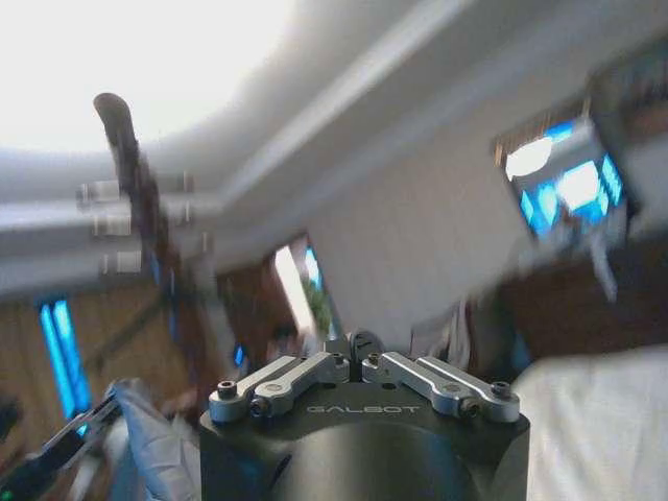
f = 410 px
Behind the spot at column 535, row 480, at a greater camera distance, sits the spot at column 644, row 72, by 173cm.
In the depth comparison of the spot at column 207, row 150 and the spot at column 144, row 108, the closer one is the spot at column 144, row 108.
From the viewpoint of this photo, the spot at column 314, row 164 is 405cm away.
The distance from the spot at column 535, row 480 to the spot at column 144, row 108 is 256cm.
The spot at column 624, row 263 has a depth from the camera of 244cm.
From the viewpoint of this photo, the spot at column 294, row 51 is 244cm away.
